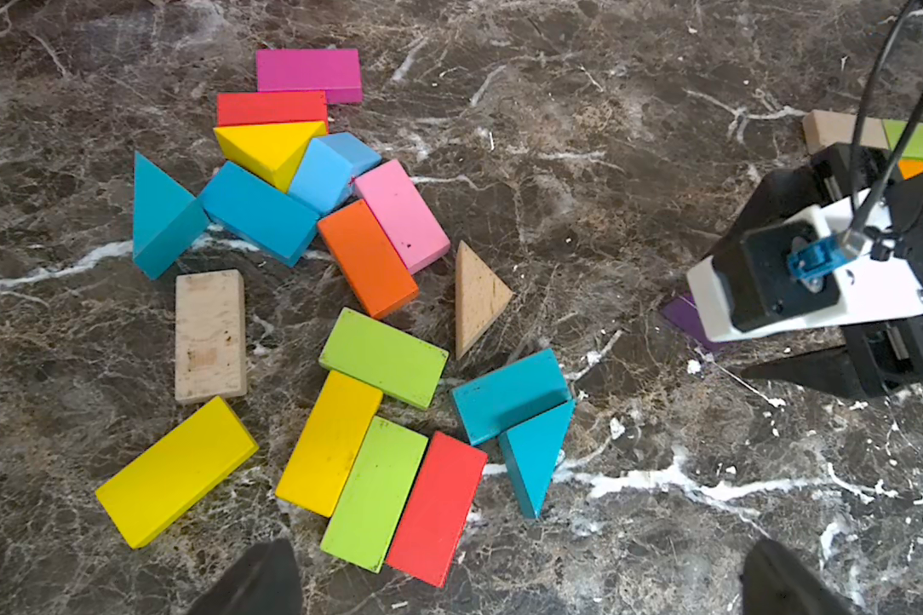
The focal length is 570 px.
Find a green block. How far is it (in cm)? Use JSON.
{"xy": [358, 537], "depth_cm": 26.5}
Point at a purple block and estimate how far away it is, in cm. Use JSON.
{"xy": [290, 69], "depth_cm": 34.7}
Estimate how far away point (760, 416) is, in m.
0.346
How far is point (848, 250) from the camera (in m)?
0.187
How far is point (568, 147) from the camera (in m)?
0.386
